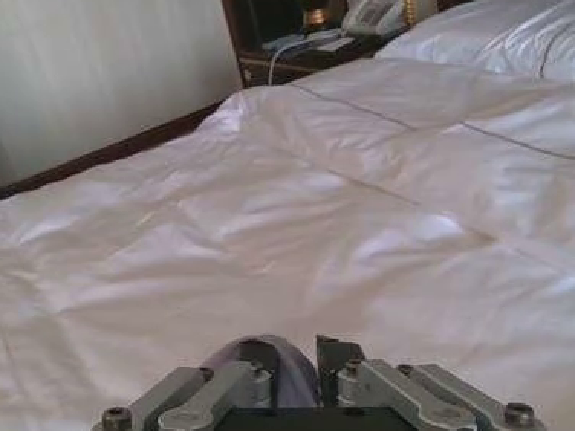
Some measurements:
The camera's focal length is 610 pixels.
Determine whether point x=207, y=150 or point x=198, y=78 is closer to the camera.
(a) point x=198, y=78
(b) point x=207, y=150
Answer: b
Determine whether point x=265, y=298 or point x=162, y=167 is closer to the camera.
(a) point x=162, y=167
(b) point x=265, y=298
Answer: b
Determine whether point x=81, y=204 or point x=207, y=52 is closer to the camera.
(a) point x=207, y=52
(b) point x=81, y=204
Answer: b
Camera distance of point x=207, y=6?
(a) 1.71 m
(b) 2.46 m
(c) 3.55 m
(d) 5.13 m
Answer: c
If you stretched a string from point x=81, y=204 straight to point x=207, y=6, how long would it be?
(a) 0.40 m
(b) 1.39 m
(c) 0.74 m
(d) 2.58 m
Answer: d
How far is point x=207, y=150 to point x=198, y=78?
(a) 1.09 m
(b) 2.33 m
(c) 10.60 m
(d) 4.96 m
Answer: b
